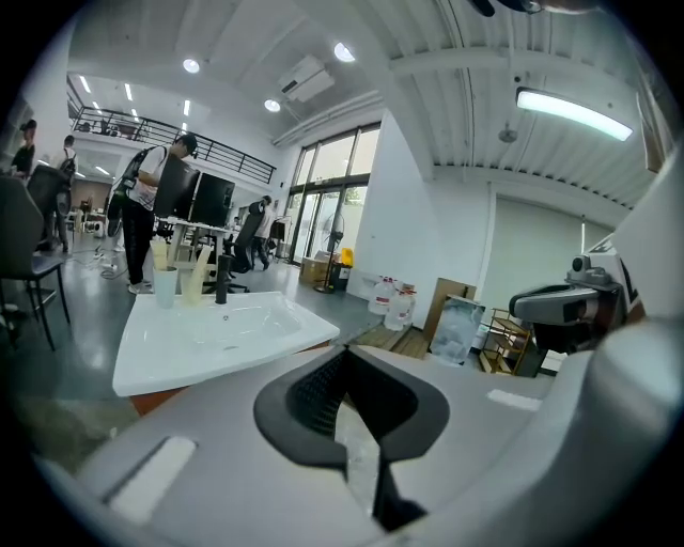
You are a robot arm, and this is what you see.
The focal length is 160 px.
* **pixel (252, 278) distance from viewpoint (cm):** 243.7
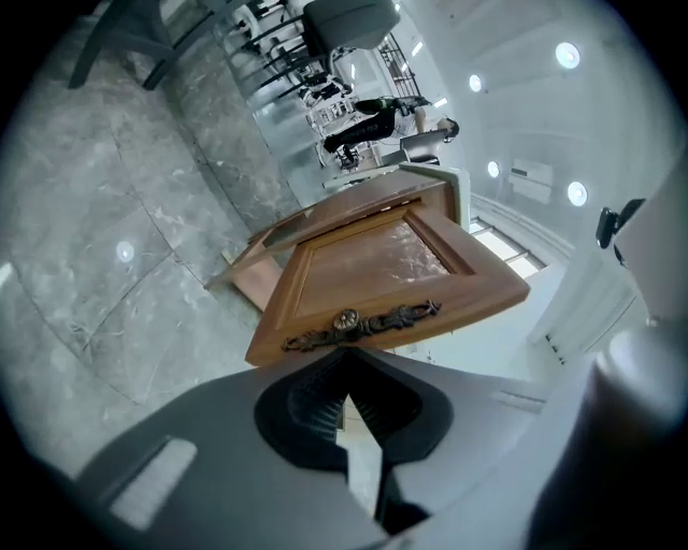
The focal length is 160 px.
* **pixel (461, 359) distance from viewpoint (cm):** 222.7
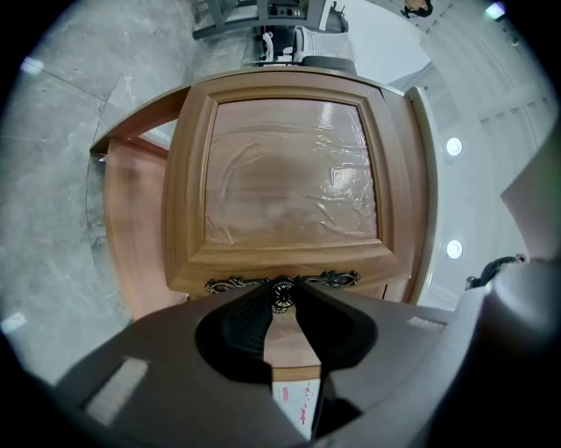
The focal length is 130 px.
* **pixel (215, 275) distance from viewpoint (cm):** 12.7
